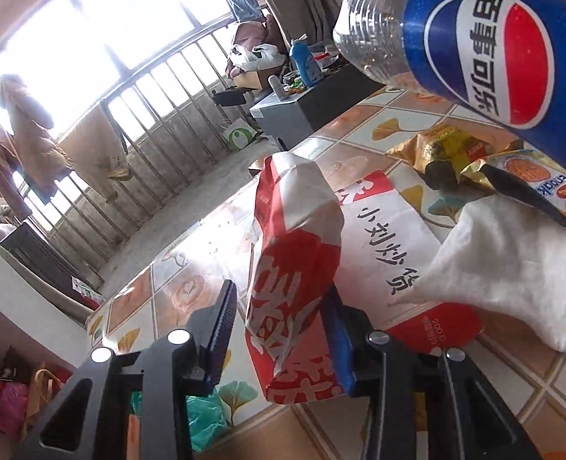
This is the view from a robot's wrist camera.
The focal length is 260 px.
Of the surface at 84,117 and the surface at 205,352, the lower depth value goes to the surface at 205,352.
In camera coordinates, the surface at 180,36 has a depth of 1677 mm.
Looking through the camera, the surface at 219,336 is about 80 mm away.
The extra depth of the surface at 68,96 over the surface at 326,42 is 320 mm.
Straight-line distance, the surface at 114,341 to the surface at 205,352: 263 mm.
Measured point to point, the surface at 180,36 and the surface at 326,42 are 1445 mm apart.
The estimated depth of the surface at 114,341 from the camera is 243 mm.
